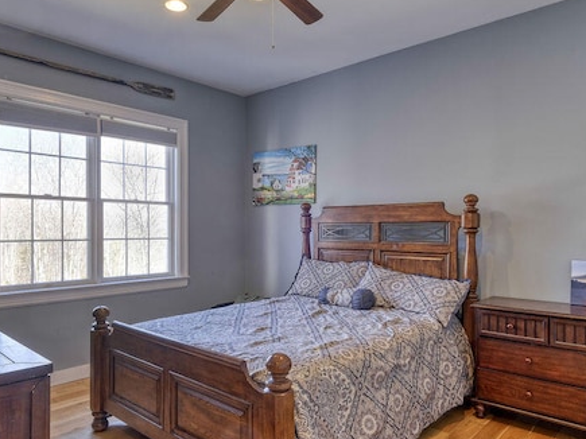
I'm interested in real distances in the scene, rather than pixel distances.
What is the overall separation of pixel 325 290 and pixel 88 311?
2.09 meters

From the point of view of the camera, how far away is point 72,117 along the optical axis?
140 inches

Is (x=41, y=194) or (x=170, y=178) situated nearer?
(x=41, y=194)

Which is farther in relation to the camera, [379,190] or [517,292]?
[379,190]

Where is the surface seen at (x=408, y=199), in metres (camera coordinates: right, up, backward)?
(1.01, 0.17, -3.75)

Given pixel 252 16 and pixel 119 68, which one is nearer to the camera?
pixel 252 16

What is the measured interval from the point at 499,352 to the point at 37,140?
3.84 metres

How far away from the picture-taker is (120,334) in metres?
2.55

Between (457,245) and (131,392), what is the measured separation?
2.55m

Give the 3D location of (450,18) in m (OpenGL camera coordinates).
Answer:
(1.16, 1.49, -3.25)

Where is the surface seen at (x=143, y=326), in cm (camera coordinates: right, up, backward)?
(-96, -69, -266)

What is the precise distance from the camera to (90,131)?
12.0 ft

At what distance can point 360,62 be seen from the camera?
4.08 metres

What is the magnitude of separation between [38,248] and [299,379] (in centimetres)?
269

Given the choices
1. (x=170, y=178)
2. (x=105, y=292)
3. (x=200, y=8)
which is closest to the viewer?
(x=200, y=8)

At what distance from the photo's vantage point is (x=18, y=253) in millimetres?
3292

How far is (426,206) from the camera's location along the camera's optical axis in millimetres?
3522

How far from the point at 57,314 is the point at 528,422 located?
12.0 ft

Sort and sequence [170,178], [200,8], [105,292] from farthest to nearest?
[170,178] → [105,292] → [200,8]

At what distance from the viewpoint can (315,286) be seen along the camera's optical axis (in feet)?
12.5

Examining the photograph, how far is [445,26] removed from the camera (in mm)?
3386

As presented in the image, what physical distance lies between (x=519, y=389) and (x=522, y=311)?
509mm

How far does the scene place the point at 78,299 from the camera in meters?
3.58
